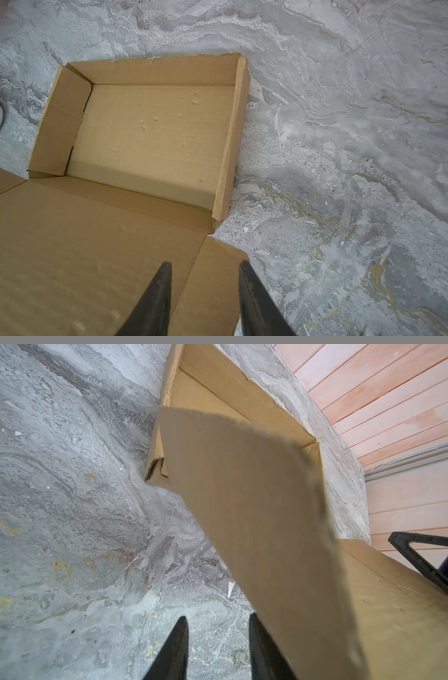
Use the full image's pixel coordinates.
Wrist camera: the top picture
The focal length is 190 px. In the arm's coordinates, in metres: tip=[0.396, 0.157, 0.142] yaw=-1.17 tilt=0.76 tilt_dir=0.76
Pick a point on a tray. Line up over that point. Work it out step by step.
Tray: at (152, 134)
Where the gripper would land: (238, 237)
Offset right in the image ≈ -0.114 m
Offset up in the image ≈ 0.129 m
Image right, in the arm's axes = (cos(yaw), sin(yaw)) = (cos(-1.17), sin(-1.17)) = (0.390, -0.921)
Image up, in the arm's axes = (-sin(yaw), cos(yaw)) = (0.921, 0.390)
Move = offset right × image right + offset up × image up = -0.114 × (0.390, -0.921) + 0.129 × (0.921, 0.390) = (0.074, 0.155) m
New position = tip + move = (0.396, 0.157) + (0.074, 0.155) = (0.470, 0.312) m
Length of the move = √(0.074² + 0.155²) = 0.172 m
Lined up to begin with (within 0.02 m)? 0.172 ≥ 0.02, so no
